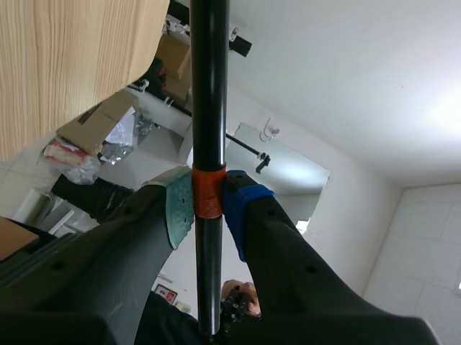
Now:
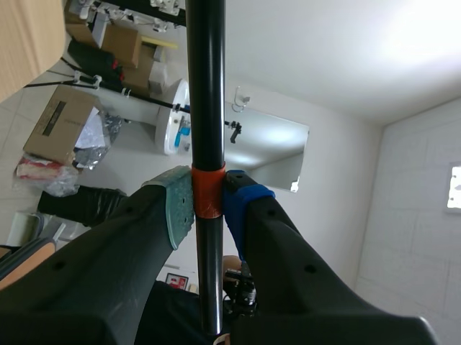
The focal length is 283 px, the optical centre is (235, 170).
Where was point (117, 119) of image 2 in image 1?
[148, 122]
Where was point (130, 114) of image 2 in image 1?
[162, 121]
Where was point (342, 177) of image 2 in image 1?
[353, 229]
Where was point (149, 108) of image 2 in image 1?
[182, 119]
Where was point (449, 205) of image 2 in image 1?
[459, 287]
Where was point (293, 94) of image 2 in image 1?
[322, 137]
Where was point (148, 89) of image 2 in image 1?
[185, 101]
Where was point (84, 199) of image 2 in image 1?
[98, 192]
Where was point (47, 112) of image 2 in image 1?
hidden
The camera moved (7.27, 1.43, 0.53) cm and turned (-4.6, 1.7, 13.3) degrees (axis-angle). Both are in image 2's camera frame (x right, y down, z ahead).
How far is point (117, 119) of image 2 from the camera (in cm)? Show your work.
Same point in image 1: (148, 122)
Lens distortion: small
Without the rotation = (148, 122) rotated by (4.6, -1.7, -13.3) degrees = (126, 121)
Shift in x = 126 − 117 = 9 px, too small to triangulate
Depth by eye ≈ 206.2 cm
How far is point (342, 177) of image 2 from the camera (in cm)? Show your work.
Same point in image 1: (353, 229)
Lens distortion: small
Without the rotation = (353, 229) rotated by (4.6, -1.7, -13.3) degrees = (350, 178)
Shift in x = 350 − 342 = 8 px, too small to triangulate
Depth by eye ≈ 251.1 cm
